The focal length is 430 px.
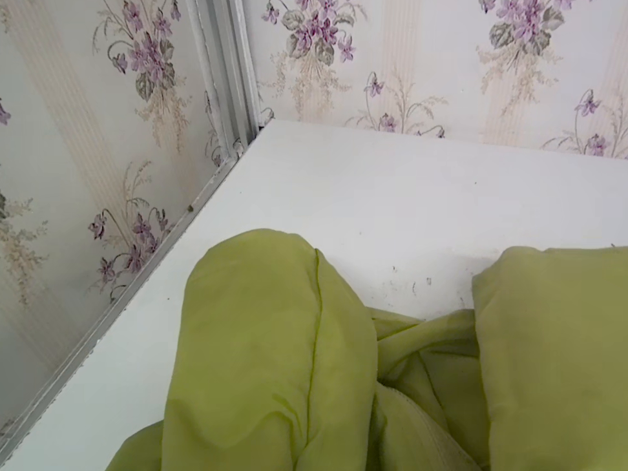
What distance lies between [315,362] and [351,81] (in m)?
0.42

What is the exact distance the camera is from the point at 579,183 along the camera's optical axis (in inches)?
16.53

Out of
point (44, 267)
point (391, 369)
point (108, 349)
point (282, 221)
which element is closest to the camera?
point (391, 369)

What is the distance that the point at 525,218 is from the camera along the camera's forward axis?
1.270 feet

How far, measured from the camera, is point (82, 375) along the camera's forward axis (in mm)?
304

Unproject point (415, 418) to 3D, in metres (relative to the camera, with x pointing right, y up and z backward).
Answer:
(0.045, -0.076, -0.185)

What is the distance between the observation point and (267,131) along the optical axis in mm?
545

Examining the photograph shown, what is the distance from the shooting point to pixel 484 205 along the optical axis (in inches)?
16.02

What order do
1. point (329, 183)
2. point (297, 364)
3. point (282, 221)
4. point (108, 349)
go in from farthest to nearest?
point (329, 183)
point (282, 221)
point (108, 349)
point (297, 364)

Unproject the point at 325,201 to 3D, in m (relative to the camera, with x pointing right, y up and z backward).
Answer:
(0.013, 0.029, -0.432)

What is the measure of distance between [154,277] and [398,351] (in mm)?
218

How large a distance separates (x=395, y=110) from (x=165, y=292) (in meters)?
0.33

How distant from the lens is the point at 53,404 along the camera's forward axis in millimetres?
289

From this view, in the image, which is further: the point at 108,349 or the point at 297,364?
the point at 108,349

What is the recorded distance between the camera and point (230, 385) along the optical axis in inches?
6.69

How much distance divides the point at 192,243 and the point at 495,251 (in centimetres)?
26.5

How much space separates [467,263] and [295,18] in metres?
0.34

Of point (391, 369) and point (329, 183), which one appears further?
point (329, 183)

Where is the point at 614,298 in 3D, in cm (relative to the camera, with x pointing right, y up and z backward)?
(13.1, -2.6, -17.8)

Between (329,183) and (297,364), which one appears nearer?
(297,364)

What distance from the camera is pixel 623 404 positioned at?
0.423ft

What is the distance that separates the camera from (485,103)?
49.2cm

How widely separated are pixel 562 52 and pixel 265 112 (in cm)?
35.1
